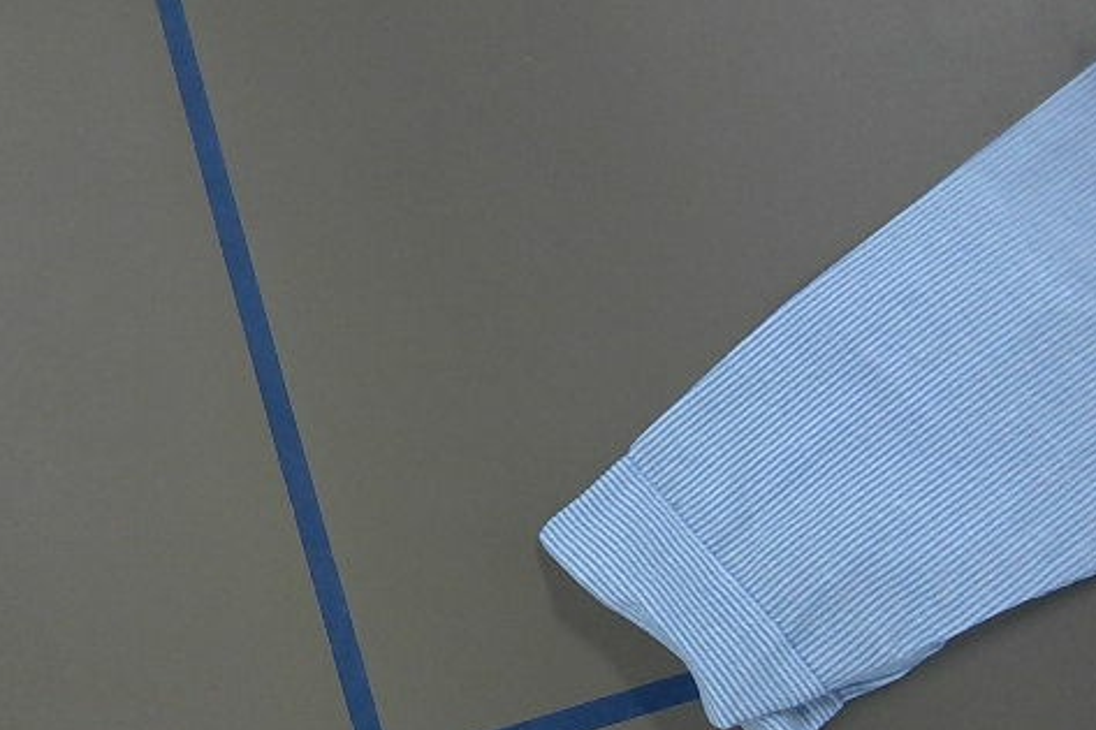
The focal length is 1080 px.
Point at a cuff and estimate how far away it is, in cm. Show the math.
Location: (617, 538)
Edges: (581, 496), (772, 712)
Apparent span = sqrt((772 - 581)**2 + (712 - 496)**2) = 288 px
Actual span ~ 9.9 cm
Depth = focal length * actual span / apparent span = 1080 * 9.9 / 288 = 37.1 cm
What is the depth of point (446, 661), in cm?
38.9
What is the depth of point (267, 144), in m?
0.423
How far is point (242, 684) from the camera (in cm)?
39.3
